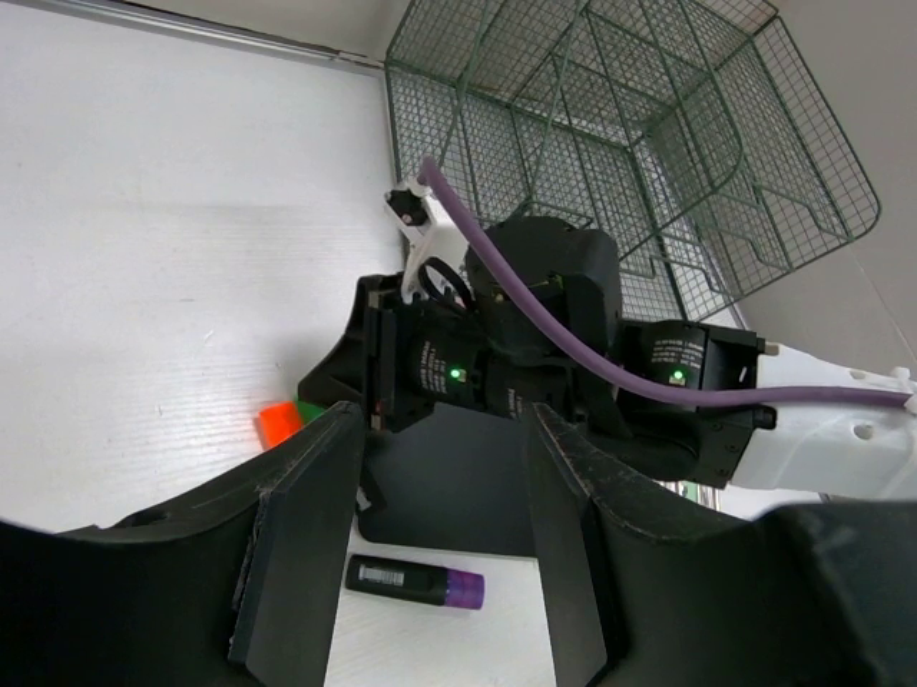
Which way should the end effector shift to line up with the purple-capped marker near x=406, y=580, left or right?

That's left.

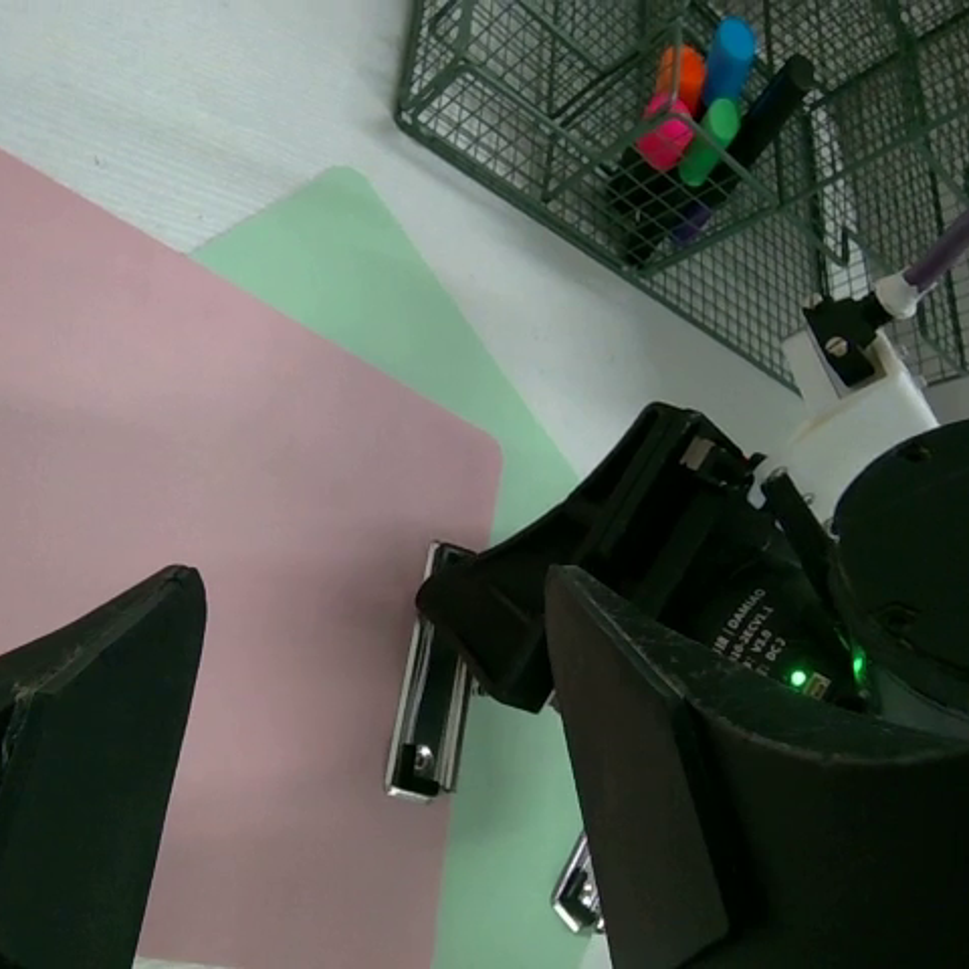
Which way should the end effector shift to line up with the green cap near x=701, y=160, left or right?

That's right.

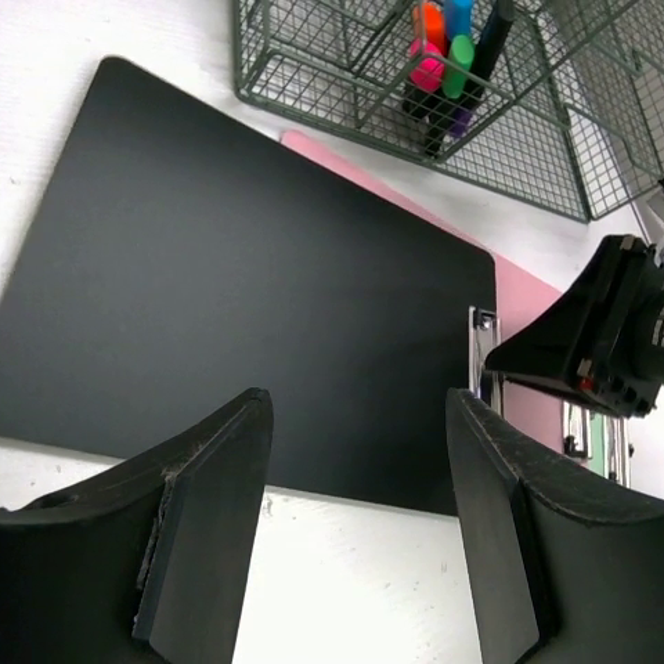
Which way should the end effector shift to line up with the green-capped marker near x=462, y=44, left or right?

That's right.

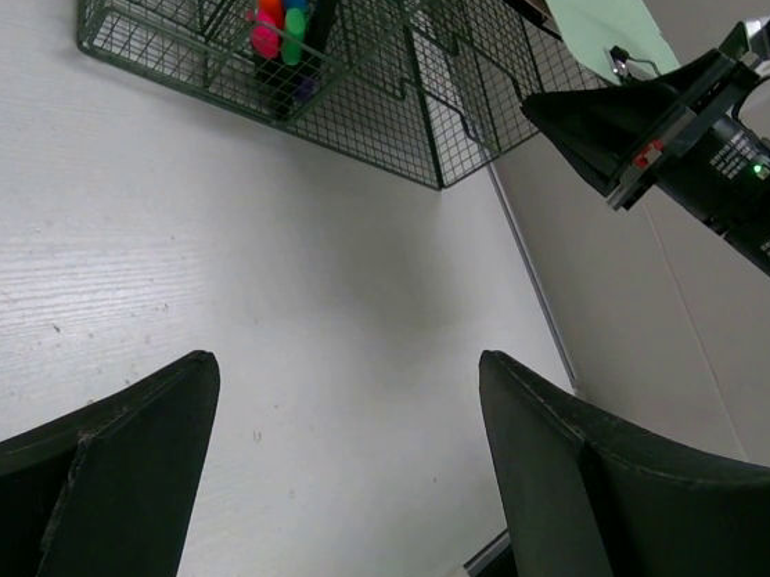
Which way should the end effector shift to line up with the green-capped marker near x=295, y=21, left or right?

That's left.

